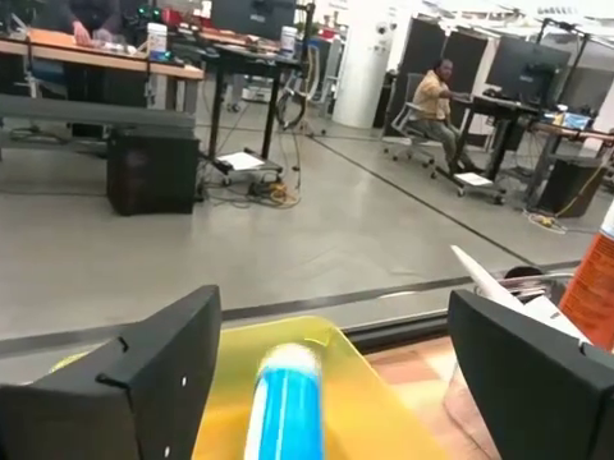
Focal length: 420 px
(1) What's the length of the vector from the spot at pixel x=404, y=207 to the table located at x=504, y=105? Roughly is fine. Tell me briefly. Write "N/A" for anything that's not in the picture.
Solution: The distance is about 1.3 m.
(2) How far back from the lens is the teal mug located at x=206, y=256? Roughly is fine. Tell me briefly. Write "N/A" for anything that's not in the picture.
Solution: N/A
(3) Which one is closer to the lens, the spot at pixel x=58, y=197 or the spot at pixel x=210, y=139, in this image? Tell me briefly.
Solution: the spot at pixel x=58, y=197
